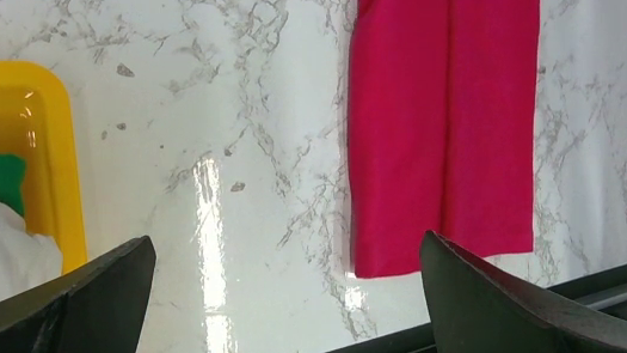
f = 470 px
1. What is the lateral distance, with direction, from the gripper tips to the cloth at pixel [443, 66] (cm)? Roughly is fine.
13 centimeters to the right.
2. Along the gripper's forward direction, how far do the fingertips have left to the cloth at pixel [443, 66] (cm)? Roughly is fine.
Approx. 25 centimeters.
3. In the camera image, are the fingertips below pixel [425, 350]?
No.
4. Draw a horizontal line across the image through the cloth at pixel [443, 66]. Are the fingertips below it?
Yes.
